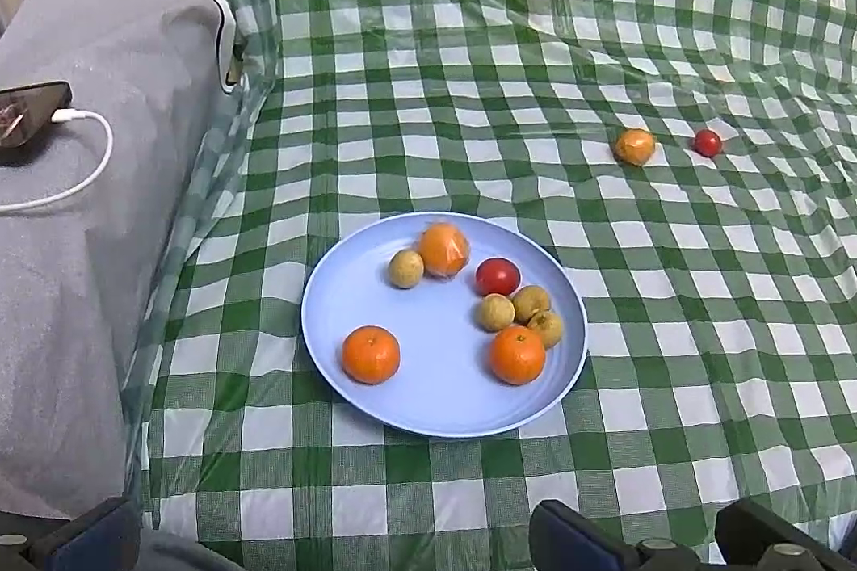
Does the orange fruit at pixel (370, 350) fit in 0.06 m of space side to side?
Yes
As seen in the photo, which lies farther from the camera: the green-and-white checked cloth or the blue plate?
The green-and-white checked cloth
